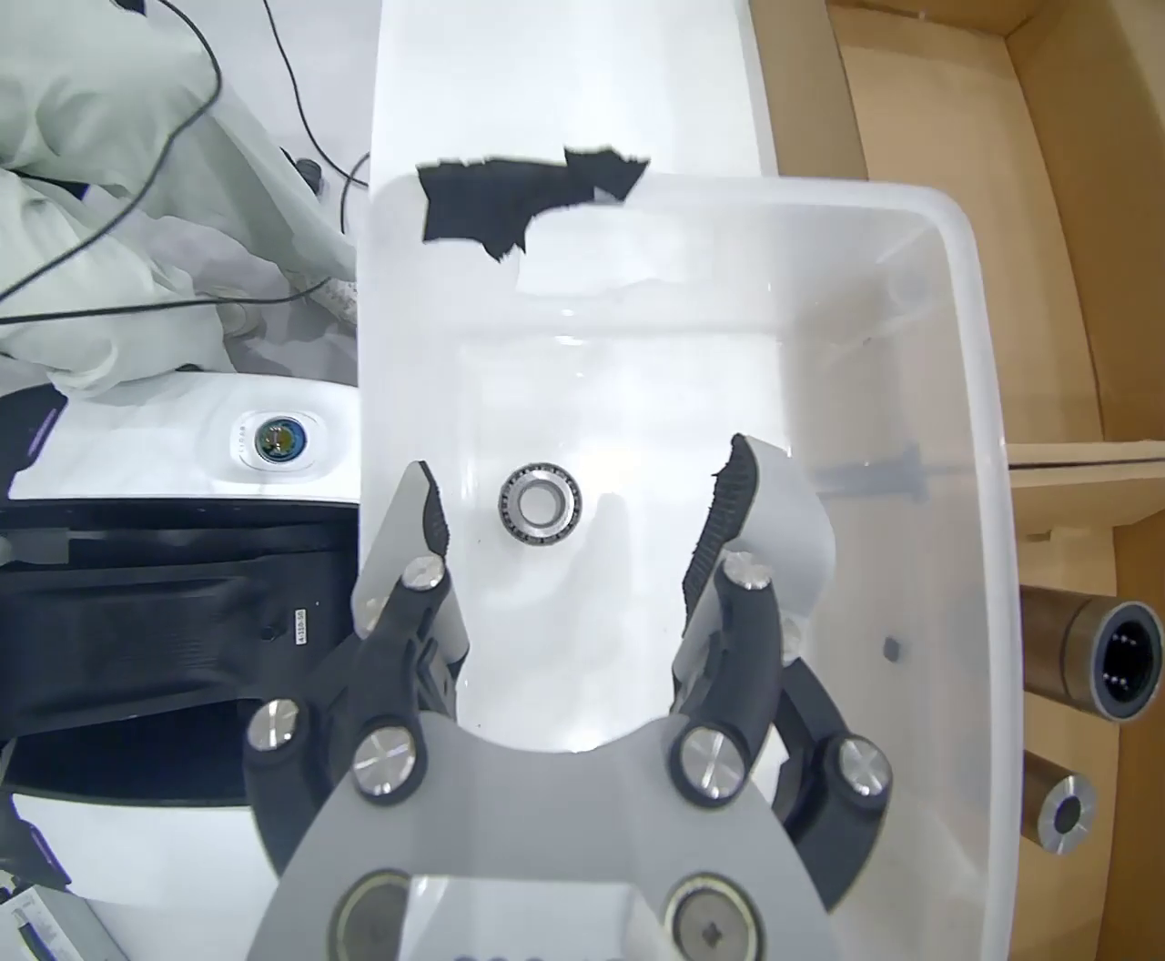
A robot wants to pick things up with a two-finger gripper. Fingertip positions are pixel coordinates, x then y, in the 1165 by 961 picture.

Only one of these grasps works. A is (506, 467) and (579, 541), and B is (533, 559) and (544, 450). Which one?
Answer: B

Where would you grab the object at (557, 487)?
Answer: [[529, 566], [552, 443]]

